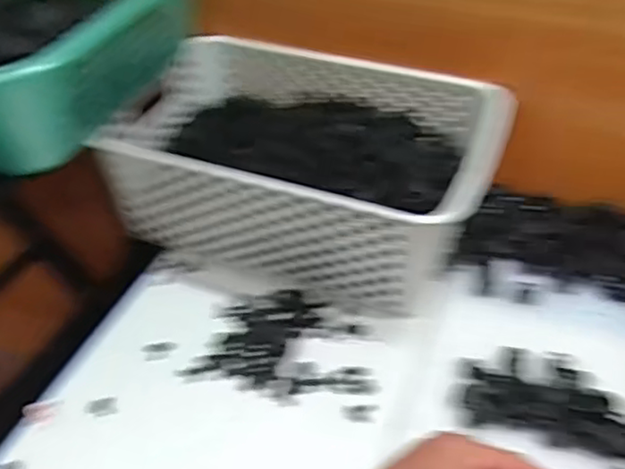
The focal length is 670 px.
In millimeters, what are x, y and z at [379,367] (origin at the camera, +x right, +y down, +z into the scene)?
(49, 98, 499)

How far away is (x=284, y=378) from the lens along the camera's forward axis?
19.52 inches

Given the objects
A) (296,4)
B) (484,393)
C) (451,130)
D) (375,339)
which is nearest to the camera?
(484,393)

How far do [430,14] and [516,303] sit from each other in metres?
0.320

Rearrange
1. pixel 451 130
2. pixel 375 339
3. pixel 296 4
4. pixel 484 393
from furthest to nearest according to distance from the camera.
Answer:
pixel 296 4
pixel 451 130
pixel 375 339
pixel 484 393

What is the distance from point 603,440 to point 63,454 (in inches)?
14.06

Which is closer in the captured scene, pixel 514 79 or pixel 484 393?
pixel 484 393

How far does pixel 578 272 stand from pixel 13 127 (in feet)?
1.457

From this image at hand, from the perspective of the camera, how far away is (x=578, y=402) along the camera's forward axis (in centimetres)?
45.3

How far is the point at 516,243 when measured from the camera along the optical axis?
584 mm

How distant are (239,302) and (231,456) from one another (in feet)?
0.442

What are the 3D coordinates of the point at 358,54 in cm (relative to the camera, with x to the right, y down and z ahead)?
(4.9, -18.9, 71.1)

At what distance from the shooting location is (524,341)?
502mm

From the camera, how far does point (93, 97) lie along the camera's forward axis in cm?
49.8

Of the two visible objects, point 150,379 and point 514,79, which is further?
point 514,79

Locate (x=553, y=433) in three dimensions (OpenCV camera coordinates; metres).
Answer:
(0.157, 0.130, 0.447)

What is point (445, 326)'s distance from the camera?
52.1cm

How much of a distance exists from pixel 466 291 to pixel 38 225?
43.8 centimetres

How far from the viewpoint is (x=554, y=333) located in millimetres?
513

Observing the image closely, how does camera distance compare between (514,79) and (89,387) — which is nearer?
(89,387)

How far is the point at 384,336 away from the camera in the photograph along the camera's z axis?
52.2 centimetres

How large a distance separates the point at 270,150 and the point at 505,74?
25.3 cm

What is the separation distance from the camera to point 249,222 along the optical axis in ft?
1.737
